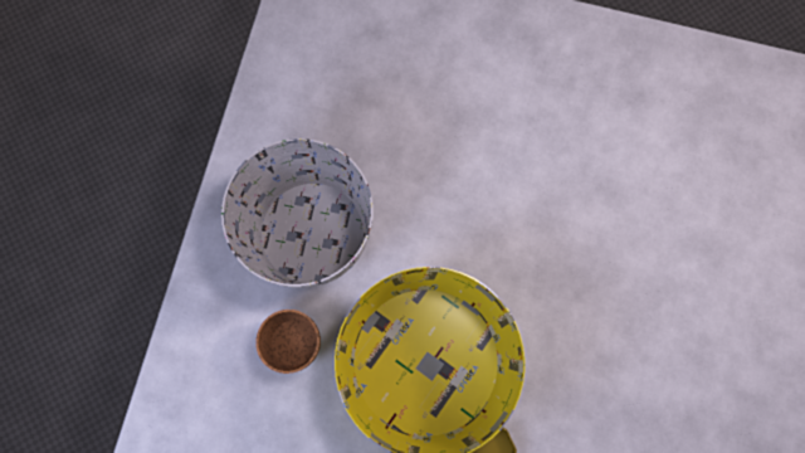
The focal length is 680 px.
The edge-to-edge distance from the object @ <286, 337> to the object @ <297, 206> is 3 cm.
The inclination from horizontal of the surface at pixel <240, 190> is 85°.
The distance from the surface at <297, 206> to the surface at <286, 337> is 18 cm.
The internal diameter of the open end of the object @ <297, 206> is 18 cm.
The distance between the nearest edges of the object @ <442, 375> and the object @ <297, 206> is 4 cm.
